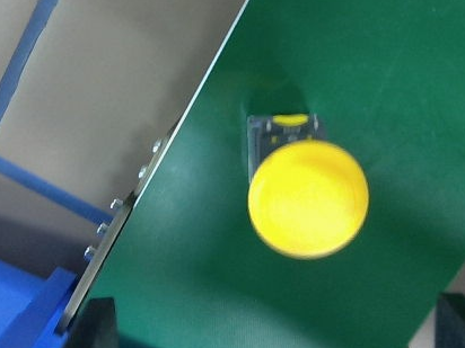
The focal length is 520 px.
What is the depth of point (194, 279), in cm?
24.9
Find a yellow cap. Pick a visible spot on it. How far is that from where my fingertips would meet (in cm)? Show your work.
Where the fingertips would meet: at (271, 308), depth ~ 16.0 cm
Yellow cap: at (309, 187), depth ~ 17.2 cm
Ahead = object depth - fingertip depth = 17.2 - 16.0 = 1.2 cm
Right of the fingertips ~ 1.3 cm
Down from the fingertips ~ -3.6 cm
Total distance = sqrt(ahead**2 + right**2 + down**2) = sqrt(1.2**2 + 1.3**2 + (-3.6)**2) = 4.0 cm
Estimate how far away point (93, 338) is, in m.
0.12
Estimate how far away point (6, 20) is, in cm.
30.0
